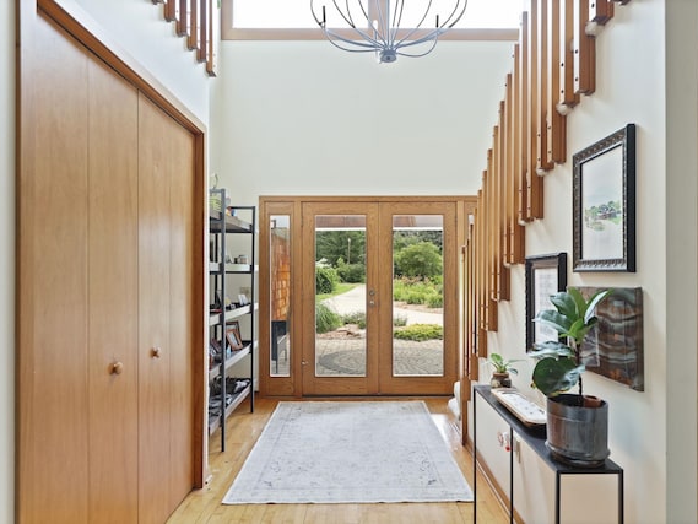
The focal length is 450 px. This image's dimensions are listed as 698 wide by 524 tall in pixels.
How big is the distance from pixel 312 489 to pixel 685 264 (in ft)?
7.29

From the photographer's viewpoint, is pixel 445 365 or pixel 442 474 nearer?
pixel 442 474

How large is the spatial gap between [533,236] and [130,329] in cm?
189

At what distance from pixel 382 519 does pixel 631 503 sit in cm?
128

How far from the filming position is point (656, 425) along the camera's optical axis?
1.29m

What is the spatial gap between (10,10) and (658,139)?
5.88 ft

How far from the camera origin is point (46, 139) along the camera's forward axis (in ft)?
4.53

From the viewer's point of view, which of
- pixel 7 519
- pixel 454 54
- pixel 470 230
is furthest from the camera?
pixel 454 54

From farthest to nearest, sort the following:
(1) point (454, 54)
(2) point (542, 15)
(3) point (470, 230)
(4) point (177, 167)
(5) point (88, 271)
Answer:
(1) point (454, 54), (3) point (470, 230), (4) point (177, 167), (2) point (542, 15), (5) point (88, 271)

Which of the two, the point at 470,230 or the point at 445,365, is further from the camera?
the point at 445,365

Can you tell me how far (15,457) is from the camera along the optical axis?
1.21 m

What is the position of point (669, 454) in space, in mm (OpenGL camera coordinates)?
(903, -543, -1252)

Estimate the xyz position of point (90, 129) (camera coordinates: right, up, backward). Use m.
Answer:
(-0.92, 0.47, -1.63)

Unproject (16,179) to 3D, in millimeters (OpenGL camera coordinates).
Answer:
(-873, 216, -1206)

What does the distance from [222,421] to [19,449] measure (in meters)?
2.05

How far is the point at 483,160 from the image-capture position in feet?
14.8

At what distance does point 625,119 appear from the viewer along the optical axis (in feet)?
4.75

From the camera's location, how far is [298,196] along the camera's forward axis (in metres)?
4.55

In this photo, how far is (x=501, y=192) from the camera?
255cm

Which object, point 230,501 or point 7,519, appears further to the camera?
point 230,501

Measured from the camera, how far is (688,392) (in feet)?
4.10

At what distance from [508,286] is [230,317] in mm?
1991

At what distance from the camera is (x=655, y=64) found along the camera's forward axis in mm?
1288
